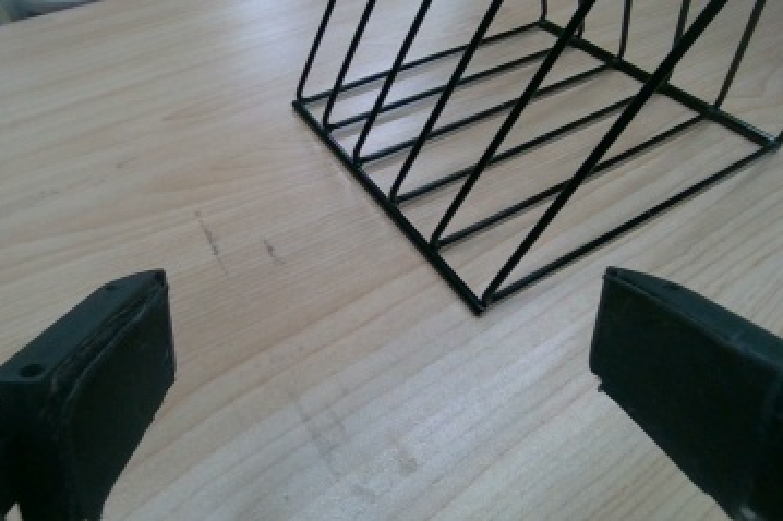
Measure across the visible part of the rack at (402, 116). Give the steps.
Actual size ~ 20.7 cm
Edge pixels: (339, 156), (760, 156)
Apparent size = 760 - 339 = 421 px
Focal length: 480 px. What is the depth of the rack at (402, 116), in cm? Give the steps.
Depth = focal length * actual size / apparent size = 480 * 20.7 / 421 = 23.6 cm
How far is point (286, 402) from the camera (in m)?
0.162
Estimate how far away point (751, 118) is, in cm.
25.2
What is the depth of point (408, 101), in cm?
26.8
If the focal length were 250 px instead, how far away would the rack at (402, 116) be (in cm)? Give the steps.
Depth = focal length * actual size / apparent size = 250 * 20.7 / 421 = 12.3 cm
